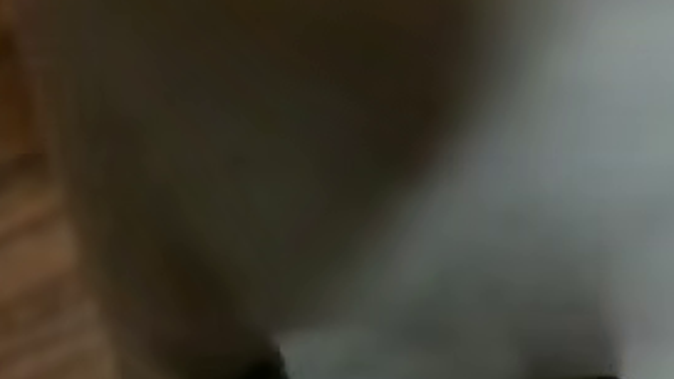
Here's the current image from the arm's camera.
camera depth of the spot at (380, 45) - 0.11 m
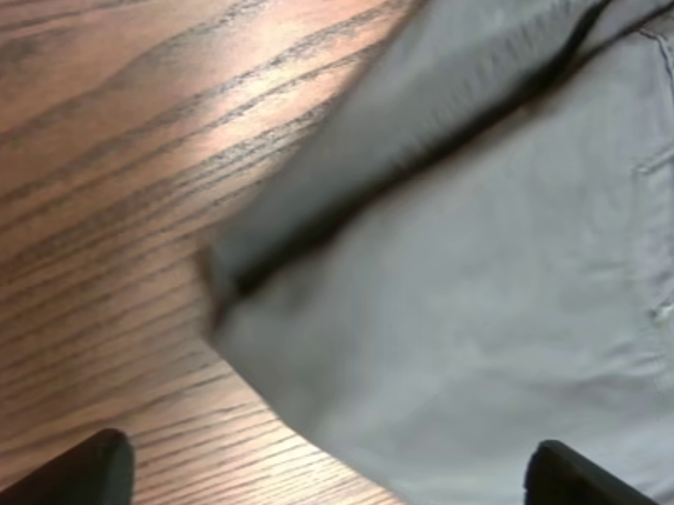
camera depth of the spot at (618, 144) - 0.22 m
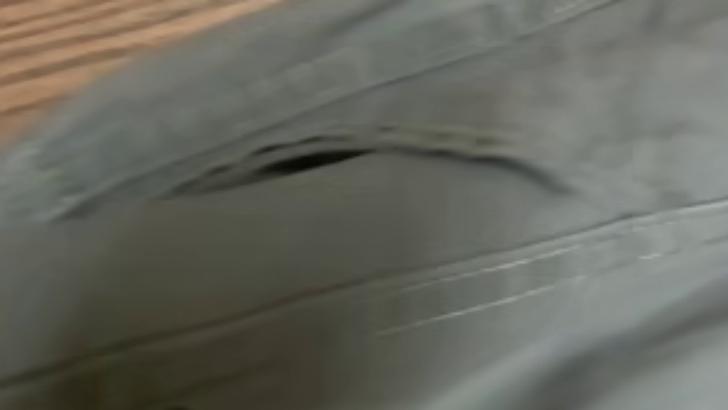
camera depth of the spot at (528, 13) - 0.18 m
